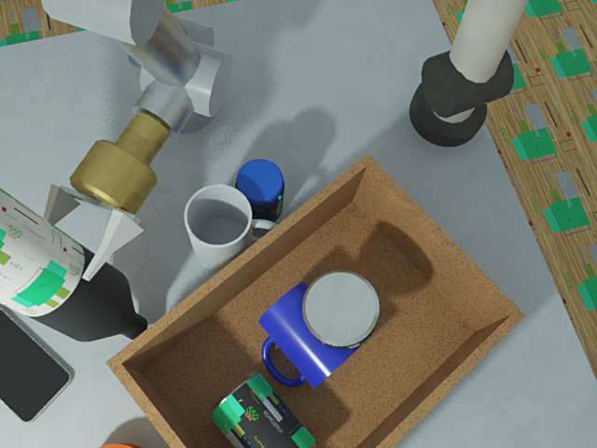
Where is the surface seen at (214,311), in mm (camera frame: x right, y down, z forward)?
(-105, 109, 753)

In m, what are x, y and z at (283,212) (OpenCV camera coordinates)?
(-0.021, -0.016, 0.824)

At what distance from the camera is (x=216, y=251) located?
69.9cm

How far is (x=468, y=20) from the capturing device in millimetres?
689

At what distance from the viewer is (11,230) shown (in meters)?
0.52

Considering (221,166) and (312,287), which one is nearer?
(312,287)

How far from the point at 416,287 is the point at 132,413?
15.36 inches

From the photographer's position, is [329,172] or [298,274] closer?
[298,274]

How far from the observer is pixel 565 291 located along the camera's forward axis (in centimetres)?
151.8

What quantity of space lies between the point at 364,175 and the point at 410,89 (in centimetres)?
22.5

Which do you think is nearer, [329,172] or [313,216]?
[313,216]

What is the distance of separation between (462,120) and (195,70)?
1.296ft

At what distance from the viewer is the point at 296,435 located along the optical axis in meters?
0.67

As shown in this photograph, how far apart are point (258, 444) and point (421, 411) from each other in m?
0.18

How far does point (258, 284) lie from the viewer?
786 millimetres

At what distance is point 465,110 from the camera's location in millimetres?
795

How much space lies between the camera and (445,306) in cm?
79.3

